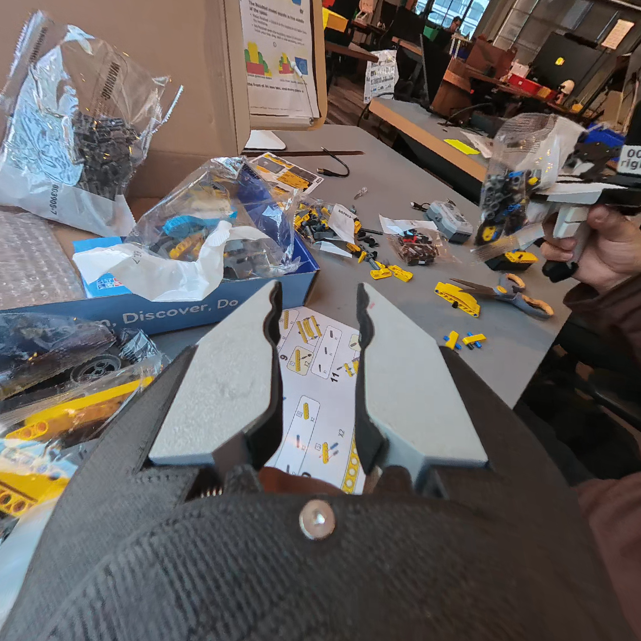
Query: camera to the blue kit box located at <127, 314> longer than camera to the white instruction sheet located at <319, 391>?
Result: no
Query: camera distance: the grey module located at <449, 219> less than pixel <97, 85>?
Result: no
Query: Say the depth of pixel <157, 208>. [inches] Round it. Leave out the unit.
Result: 9
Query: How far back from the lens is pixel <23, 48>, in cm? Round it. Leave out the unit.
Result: 27
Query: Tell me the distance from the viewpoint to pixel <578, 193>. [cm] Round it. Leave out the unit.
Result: 29
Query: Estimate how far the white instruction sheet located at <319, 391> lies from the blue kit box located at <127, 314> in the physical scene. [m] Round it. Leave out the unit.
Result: 0.17
